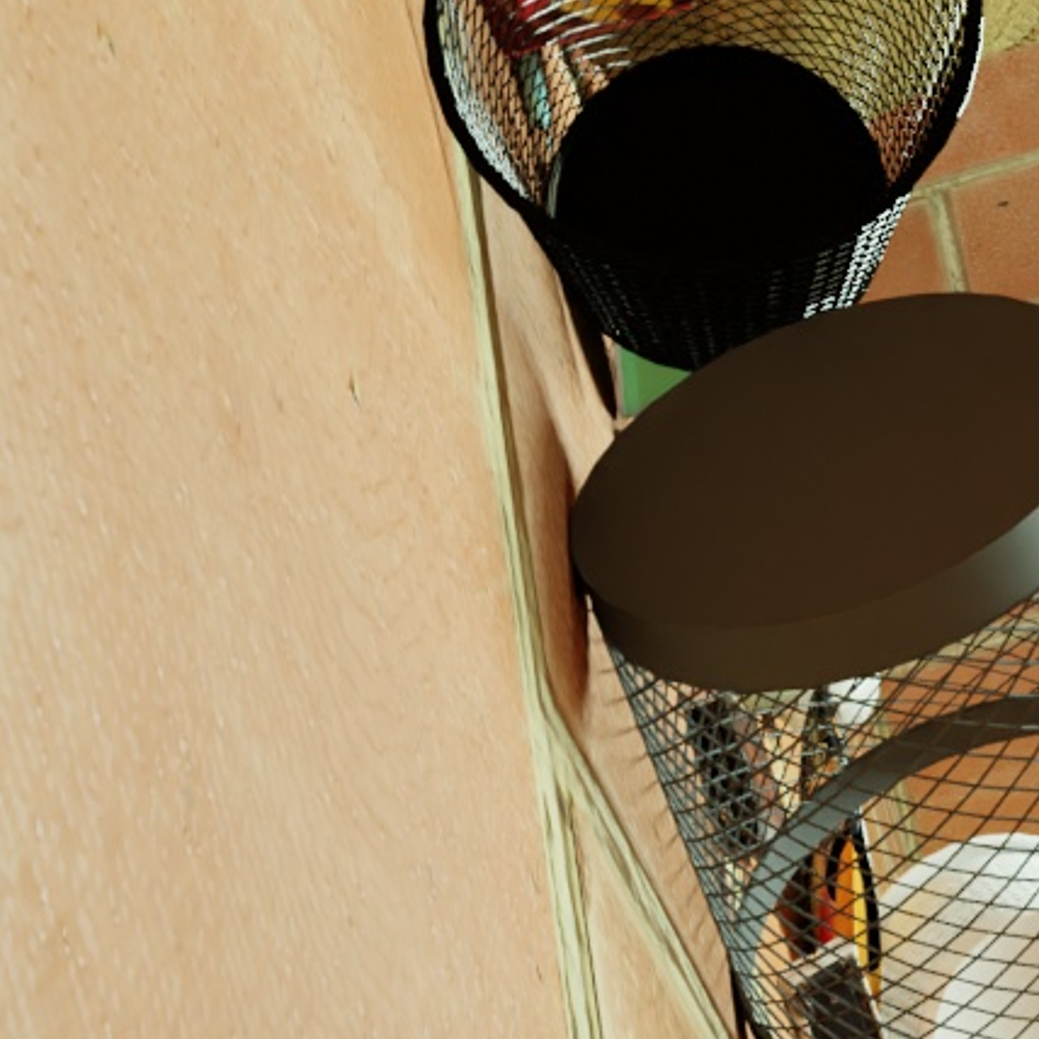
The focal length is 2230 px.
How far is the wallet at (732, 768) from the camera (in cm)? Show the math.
Edge pixels: (711, 696), (754, 855)
Actual size ≈ 7.4 cm
Size in the image = sqrt((754 - 711)^2 + (855 - 696)^2) = 165 px
Depth = focal length * actual size / size in the image = 2230 * 7.4 / 165 = 100.0 cm
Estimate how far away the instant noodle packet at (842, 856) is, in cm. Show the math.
Edge pixels: (867, 675), (867, 995)
Actual size ≈ 17.4 cm
Size in the image = 995 - 675 = 320 px
Depth = focal length * actual size / size in the image = 2230 * 17.4 / 320 = 121.3 cm
